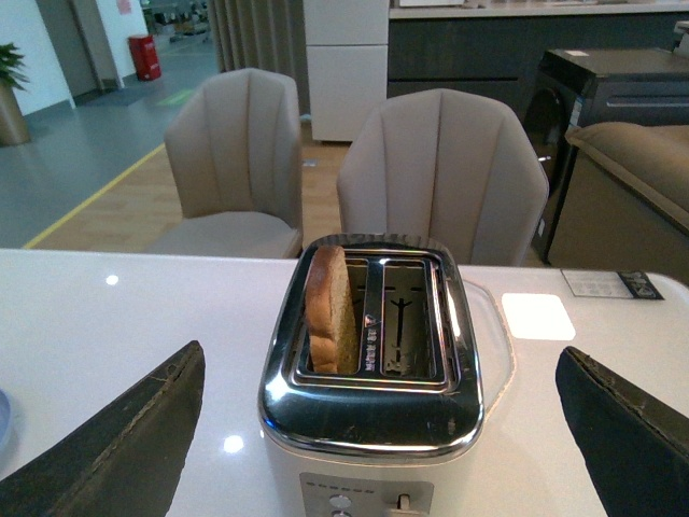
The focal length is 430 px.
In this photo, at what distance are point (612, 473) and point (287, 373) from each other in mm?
236

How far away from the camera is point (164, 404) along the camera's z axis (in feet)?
0.26

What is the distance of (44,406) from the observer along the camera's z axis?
50.6cm

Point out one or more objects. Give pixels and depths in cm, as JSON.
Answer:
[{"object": "toaster", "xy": [371, 414], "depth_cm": 26.8}, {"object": "bread", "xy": [328, 308], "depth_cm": 30.3}]

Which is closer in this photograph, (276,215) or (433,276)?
(433,276)

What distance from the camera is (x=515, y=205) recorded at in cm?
101.9

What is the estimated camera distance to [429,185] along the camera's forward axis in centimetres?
108.9

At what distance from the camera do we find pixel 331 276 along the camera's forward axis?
1.050ft

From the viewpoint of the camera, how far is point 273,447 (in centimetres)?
27.3

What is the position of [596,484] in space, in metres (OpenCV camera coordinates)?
(0.051, 0.045, 0.087)

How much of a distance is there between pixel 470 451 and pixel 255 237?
120.2 centimetres

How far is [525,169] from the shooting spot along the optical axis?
0.99m

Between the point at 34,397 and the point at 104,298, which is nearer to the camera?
the point at 34,397

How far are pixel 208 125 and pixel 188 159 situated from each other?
131mm

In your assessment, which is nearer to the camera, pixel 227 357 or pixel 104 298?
pixel 227 357

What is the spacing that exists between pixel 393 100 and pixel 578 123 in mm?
1078

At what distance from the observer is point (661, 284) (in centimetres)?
68.1

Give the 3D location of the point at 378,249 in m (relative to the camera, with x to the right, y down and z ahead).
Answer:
(0.033, -0.014, 0.418)
